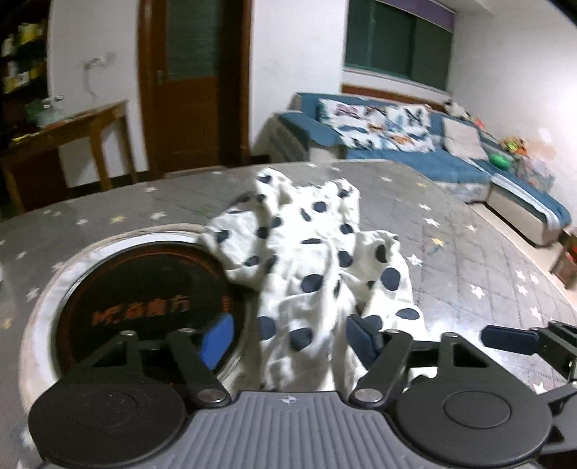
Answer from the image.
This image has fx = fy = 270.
Estimate depth: the round recessed burner located at 144,288. Report lengths in metres.
Answer:
0.26 metres
Camera-wise, the point at 397,312 or the point at 232,124, which is closer?
Answer:
the point at 397,312
Which of the point at 510,347 and the point at 346,92 is at the greater distance from the camera?
Answer:
the point at 346,92
What distance separates the point at 443,155 from the camera? Report lengths in metres.
Answer:
2.05 metres
How far does the point at 466,83 lie from the point of view of this shot? Report lengths in metres.
Answer:
2.38 metres
Distance between the round recessed burner located at 144,288 and the point at 510,347 please
Report lengths in metres.
Answer:
0.36 metres
The point at 478,160 — depth? Report lengths in metres.
Answer:
2.13 metres
